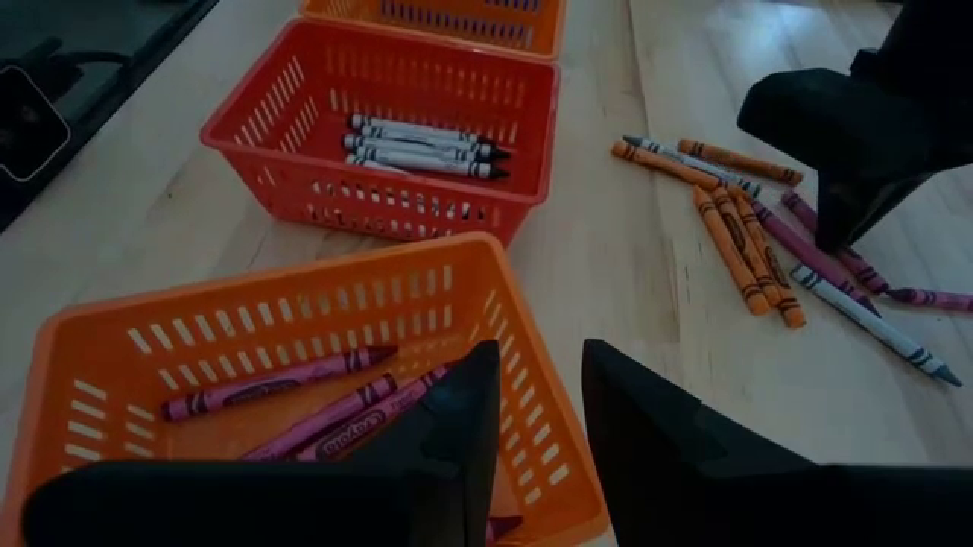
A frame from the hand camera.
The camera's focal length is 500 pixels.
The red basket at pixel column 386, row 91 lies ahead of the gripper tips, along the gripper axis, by 8.8 inches.
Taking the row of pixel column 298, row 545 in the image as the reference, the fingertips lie above it.
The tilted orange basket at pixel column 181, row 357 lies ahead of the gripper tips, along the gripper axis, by 2.6 inches.
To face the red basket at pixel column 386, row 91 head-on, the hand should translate 2.9 inches left and 2.2 inches up.
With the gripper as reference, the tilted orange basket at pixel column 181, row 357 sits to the left.
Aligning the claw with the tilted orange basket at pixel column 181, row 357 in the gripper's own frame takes 5.0 inches left and 1.5 inches down.
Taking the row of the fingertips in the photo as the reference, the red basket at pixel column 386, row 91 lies above it.
